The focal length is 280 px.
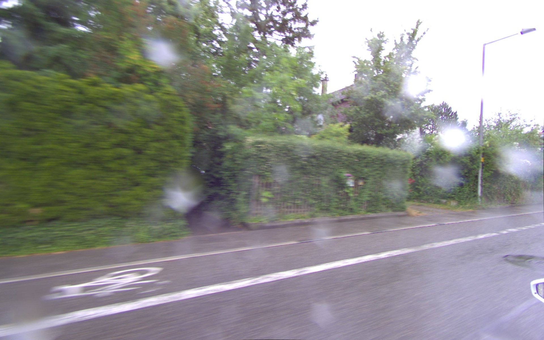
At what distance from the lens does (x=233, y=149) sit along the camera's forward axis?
855 cm

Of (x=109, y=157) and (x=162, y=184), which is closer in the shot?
(x=109, y=157)

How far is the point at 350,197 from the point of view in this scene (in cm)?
910

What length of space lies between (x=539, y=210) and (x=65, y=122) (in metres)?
18.0

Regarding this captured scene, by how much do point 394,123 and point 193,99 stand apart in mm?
13355

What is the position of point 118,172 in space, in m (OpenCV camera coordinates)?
(-3.21, 0.00, 5.74)

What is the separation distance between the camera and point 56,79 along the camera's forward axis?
17.7 feet

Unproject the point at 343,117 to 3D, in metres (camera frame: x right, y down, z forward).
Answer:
(4.72, -3.57, 18.90)

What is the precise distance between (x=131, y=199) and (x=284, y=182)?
151 inches

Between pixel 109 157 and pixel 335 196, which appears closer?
pixel 109 157

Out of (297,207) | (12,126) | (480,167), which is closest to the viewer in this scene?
(12,126)

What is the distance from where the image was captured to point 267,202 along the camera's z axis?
311 inches

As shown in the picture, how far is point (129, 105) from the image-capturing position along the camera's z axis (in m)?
5.91

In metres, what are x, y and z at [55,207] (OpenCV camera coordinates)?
(-4.00, 0.63, 5.11)

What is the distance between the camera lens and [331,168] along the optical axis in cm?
867

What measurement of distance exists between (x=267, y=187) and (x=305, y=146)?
163 cm

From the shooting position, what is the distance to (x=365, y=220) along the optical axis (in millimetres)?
9142

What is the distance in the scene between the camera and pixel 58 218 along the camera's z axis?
204 inches

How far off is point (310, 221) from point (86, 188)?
5.53 meters

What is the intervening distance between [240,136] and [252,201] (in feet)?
6.02

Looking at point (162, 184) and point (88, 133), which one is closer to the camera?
point (88, 133)

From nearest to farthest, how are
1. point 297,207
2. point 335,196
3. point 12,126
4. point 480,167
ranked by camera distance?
point 12,126
point 297,207
point 335,196
point 480,167

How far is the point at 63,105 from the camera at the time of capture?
17.3 feet
